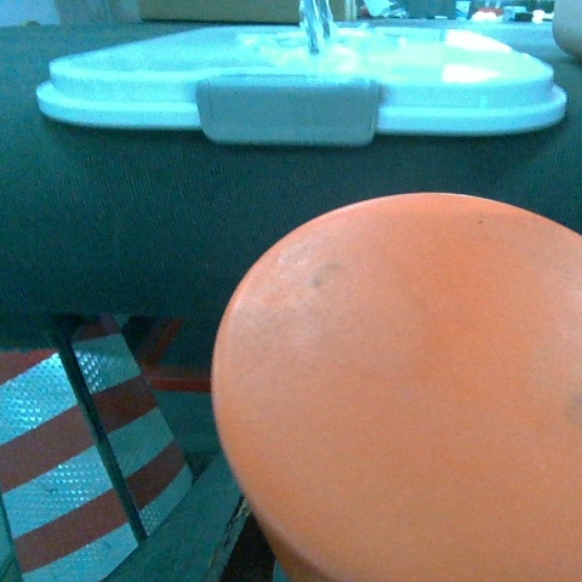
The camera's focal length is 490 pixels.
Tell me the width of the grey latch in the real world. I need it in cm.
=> 2
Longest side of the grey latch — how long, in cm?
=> 6
